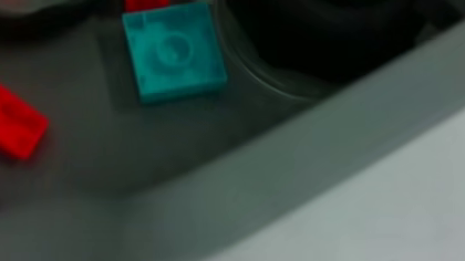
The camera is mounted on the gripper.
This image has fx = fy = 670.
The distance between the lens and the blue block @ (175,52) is 9.6 in.
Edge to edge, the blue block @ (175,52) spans 1.2 in.
